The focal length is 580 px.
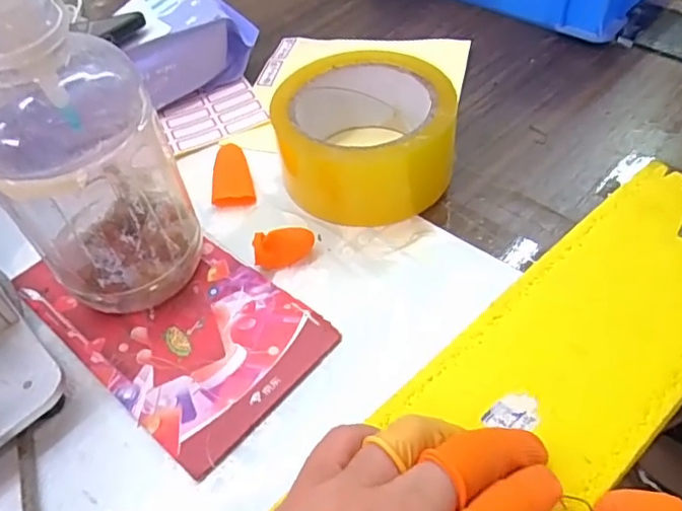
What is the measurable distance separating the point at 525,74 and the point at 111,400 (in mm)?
340

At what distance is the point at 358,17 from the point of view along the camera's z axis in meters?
0.48

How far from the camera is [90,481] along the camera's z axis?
0.25 metres

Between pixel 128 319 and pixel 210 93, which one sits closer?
pixel 128 319

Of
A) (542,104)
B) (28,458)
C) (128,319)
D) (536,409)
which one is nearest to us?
(536,409)

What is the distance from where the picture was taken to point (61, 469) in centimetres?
25.6

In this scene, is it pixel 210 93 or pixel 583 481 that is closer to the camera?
pixel 583 481

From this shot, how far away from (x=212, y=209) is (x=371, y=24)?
23.0 centimetres

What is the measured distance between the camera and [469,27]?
459 millimetres

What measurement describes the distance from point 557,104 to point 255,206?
212 mm

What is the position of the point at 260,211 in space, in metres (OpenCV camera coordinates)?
(-0.048, -0.027, 0.351)

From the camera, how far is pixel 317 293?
30.4cm

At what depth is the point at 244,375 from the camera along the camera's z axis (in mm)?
276

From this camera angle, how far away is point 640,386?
23.5 cm

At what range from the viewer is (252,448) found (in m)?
0.26

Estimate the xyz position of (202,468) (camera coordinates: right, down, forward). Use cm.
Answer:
(-5.9, 9.1, 24.9)

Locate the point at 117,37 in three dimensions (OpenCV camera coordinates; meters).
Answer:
(-0.146, -0.143, 0.381)

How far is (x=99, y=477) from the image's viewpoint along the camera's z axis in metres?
0.25

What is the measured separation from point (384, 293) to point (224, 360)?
0.09m

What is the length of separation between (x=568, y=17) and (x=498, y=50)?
5.4 cm

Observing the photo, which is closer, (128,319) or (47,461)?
(47,461)

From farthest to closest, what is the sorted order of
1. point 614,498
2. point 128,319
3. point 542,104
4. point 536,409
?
point 542,104, point 128,319, point 536,409, point 614,498
